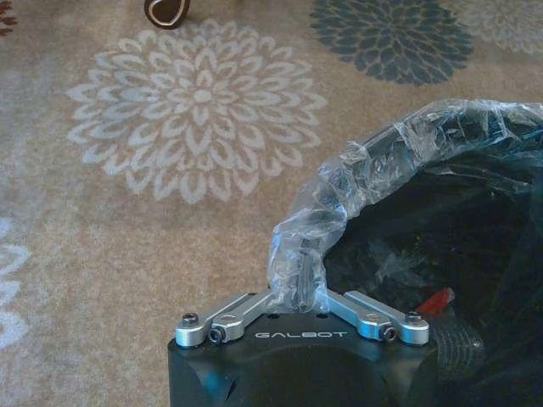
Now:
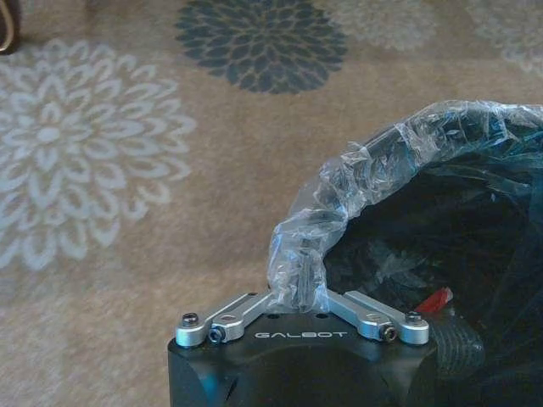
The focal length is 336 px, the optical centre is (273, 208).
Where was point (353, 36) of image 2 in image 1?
[479, 37]
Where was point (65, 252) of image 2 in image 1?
[213, 193]
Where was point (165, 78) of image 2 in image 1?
[299, 59]
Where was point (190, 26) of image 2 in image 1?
[323, 16]
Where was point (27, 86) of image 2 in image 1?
[187, 55]
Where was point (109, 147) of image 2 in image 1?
[251, 112]
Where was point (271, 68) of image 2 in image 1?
[396, 60]
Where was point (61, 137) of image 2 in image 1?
[212, 99]
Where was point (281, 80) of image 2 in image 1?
[406, 72]
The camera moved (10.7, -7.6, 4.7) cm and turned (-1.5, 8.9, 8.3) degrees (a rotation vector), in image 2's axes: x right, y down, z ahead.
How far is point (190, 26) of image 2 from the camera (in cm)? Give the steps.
In image 1: (323, 16)
Lens distortion: small
Without the rotation = (323, 16) rotated by (1.5, -8.9, -8.3) degrees = (242, 4)
Disparity in x = 242 − 190 = 52 px
Pixels from centre = 242 − 273 = -31 px
Depth = (focal length × move right − pixels from centre × move ahead) ÷ disparity = (336 × 10.7 − (-31) × 4.7) ÷ 52 = (3595.2 − (-145.7)) ÷ 52 = 3740.9 ÷ 52 = 71.9 cm
